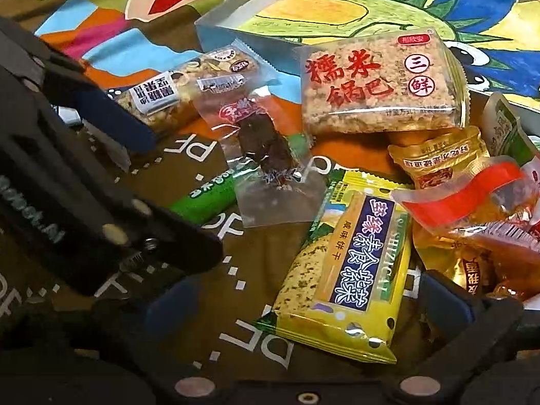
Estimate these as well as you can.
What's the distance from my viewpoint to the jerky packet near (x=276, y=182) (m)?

0.200 m.

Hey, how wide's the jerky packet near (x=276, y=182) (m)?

0.050 m.

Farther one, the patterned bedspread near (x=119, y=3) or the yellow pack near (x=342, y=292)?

The patterned bedspread.

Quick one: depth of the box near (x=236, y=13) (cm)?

39.1 cm.

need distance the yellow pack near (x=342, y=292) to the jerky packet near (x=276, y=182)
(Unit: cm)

6.9 cm.

